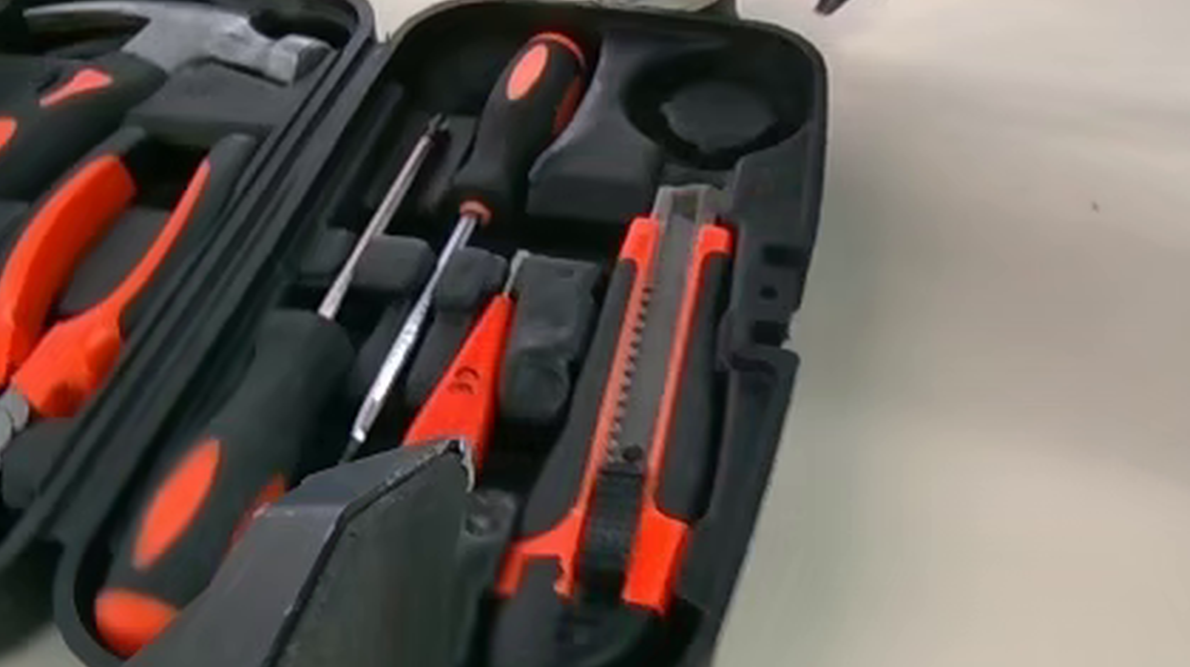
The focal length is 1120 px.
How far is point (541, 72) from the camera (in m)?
0.345
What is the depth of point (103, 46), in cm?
36.7
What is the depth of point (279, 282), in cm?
28.8
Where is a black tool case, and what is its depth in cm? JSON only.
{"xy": [708, 103], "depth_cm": 34.9}
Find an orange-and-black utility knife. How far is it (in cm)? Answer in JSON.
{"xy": [620, 495], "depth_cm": 25.0}
